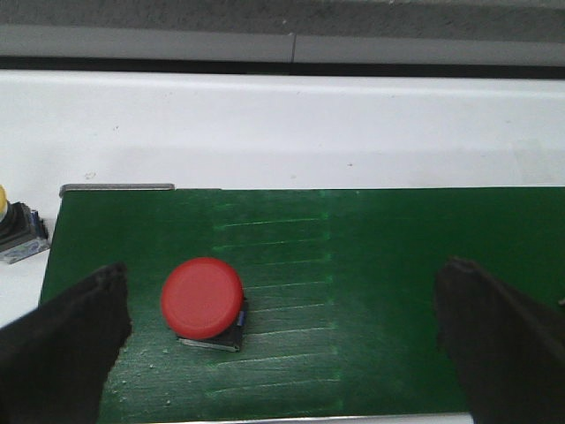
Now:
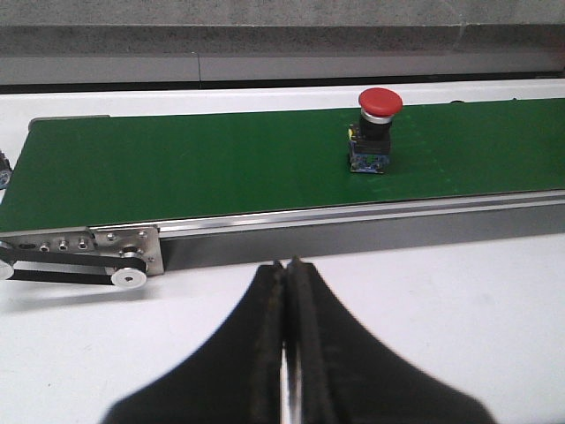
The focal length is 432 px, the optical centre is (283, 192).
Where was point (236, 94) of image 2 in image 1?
[342, 90]
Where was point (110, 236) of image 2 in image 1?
out of view
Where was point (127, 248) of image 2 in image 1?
out of view
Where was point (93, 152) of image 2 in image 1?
[150, 263]
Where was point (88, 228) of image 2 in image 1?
out of view
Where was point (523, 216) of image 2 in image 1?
out of view
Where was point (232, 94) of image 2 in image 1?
[337, 88]
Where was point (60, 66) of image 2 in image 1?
[101, 40]
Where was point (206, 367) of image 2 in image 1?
on the gripper
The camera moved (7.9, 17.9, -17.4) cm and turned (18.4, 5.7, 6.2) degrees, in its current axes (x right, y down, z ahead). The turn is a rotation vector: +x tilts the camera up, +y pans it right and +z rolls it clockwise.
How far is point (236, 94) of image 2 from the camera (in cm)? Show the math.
Same point in image 1: (342, 90)
Lens distortion: small
Without the rotation = (342, 90) rotated by (-18.4, -5.7, -6.2) degrees = (294, 227)
Disparity in y = 227 - 94 = 133 px
Pixels from centre = 227 - 192 = 35 px
Depth = (focal length · move down - pixels from centre · move ahead) / disparity = (432 · 17.9 - 35 · (-17.4)) / 133 = (7732.8 - (-609)) / 133 = 8341.8 / 133 = 62.7 cm
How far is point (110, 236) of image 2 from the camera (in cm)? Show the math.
Same point in image 1: out of view, so can't triangulate
Estimated depth ≈ 35.5 cm
